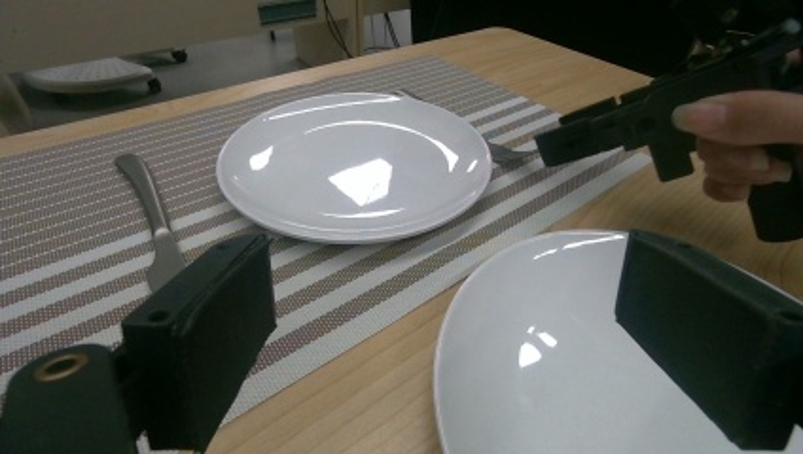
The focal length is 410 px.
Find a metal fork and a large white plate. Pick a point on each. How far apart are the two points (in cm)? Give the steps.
Metal fork: pixel (502, 156), depth ≈ 34.2 cm
Large white plate: pixel (353, 167), depth ≈ 31.7 cm
Difference in the image plane ≈ 12.2 cm
Depth difference = 34.2 − 31.7 = 2.5 cm
Straight-line distance = √(difference in the image plane² + depth difference²) = √(12.2² + 2.5²) = 12.5 cm
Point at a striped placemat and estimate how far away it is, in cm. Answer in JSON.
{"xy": [76, 254], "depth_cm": 24.5}
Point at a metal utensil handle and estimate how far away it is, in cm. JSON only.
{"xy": [129, 163], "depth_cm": 30.4}
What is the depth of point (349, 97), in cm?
37.8
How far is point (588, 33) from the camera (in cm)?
124.5
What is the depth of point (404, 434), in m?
0.17
